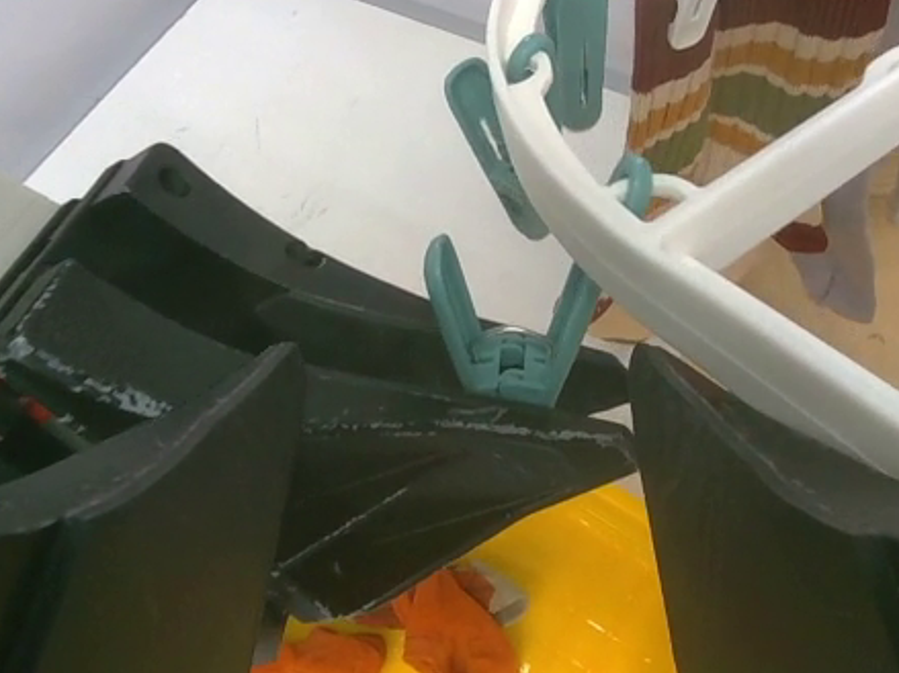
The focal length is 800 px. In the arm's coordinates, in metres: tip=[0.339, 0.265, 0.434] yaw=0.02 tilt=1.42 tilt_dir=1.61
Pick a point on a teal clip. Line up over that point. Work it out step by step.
Teal clip: at (512, 365)
Where the gripper would land: (481, 435)
Gap right in the picture ~ 0.008 m
Gap up in the picture ~ 0.012 m
Picture right, in the arm's axes = (cos(yaw), sin(yaw)) = (cos(0.02), sin(0.02)) = (1.000, 0.020)
Picture up, in the arm's axes = (-sin(yaw), cos(yaw)) = (-0.020, 1.000)
Move = gap right * picture right + gap up * picture up = 0.008 * (1.000, 0.020) + 0.012 * (-0.020, 1.000) = (0.008, 0.012) m
New position = tip + move = (0.339, 0.265) + (0.008, 0.012) = (0.347, 0.277) m
Length of the move = sqrt(0.008**2 + 0.012**2) = 0.014 m
Already lined up (within 0.02 m)? 0.014 < 0.02, so yes
